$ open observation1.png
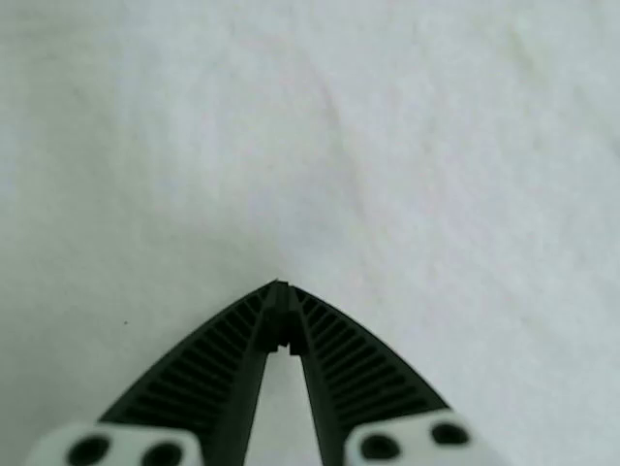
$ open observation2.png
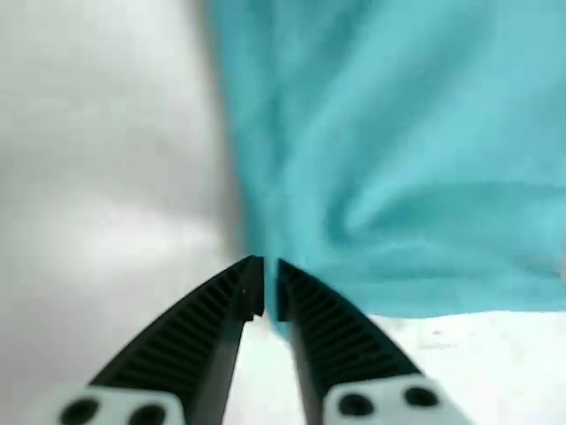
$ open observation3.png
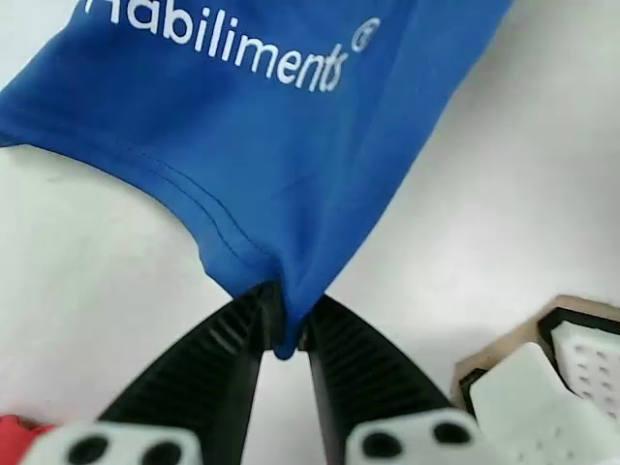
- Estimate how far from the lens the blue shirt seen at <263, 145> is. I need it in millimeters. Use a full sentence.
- The distance from the camera to the blue shirt seen at <263, 145> is 216 mm.
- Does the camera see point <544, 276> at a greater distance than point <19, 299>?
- no
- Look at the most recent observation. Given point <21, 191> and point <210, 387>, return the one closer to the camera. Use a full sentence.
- Comparing how far point <21, 191> and point <210, 387> are from the camera, the nearer is point <210, 387>.
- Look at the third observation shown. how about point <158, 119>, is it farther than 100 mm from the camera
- yes
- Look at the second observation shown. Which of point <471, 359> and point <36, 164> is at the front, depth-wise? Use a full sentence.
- Of point <471, 359> and point <36, 164>, the lower depth value goes to point <36, 164>.
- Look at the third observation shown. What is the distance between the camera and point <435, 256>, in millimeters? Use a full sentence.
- The distance between the lens and point <435, 256> is 229 mm.
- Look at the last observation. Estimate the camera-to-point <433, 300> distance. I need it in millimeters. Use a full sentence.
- The distance from the camera to point <433, 300> is 236 mm.
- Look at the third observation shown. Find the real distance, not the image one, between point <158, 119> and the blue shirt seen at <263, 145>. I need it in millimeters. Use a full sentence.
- distance from point <158, 119> to the blue shirt seen at <263, 145> is roughly 58 mm
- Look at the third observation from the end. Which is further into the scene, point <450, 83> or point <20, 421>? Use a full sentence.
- When point <450, 83> and point <20, 421> are compared by camera distance, the farther is point <20, 421>.
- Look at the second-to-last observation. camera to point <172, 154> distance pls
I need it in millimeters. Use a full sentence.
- Looking through the camera, point <172, 154> is about 129 mm away.
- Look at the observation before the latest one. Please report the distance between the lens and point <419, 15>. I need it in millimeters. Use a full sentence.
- In camera coordinates, point <419, 15> has a depth of 111 mm.
